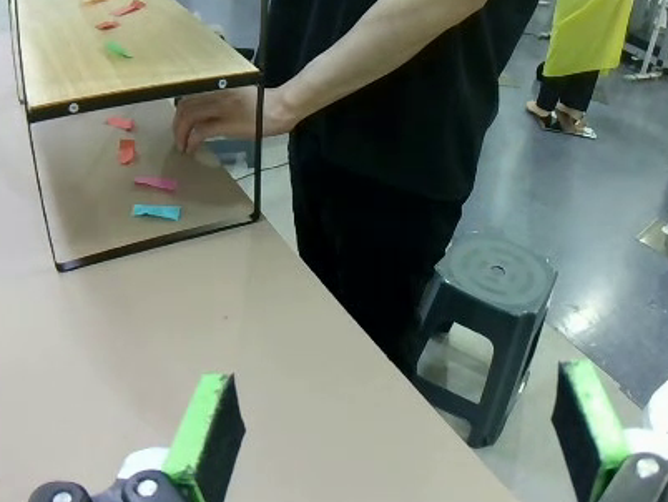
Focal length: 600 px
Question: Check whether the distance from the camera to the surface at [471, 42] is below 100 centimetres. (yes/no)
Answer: yes

